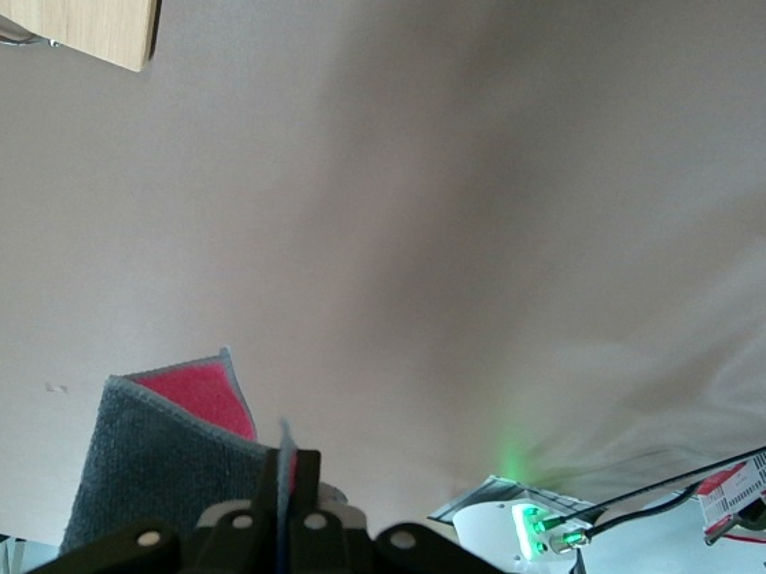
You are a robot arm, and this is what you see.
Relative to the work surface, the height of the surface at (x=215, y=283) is 0.000 m.
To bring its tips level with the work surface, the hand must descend 0.314 m.
